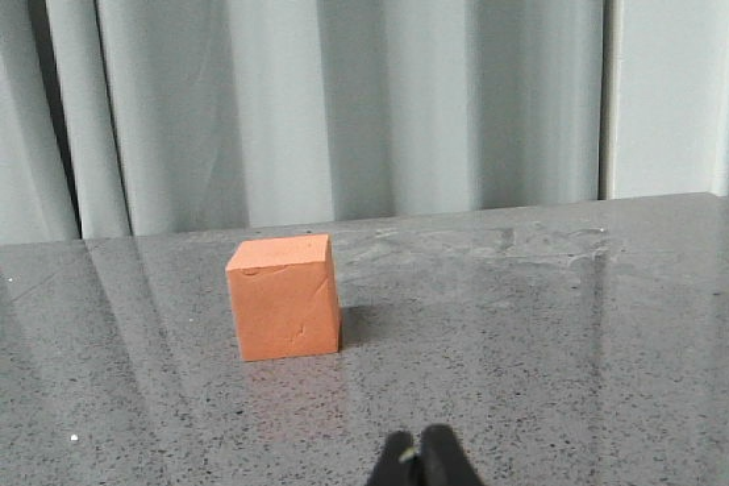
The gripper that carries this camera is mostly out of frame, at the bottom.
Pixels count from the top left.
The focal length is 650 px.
Operator: Which way should the end effector shift to line up with the orange cube, left or right?
Robot: Left.
Operator: For this image, determine the depth of the orange cube. Report lengths in centimeters. Write numbers in words.
Robot: Thirty-nine centimetres.
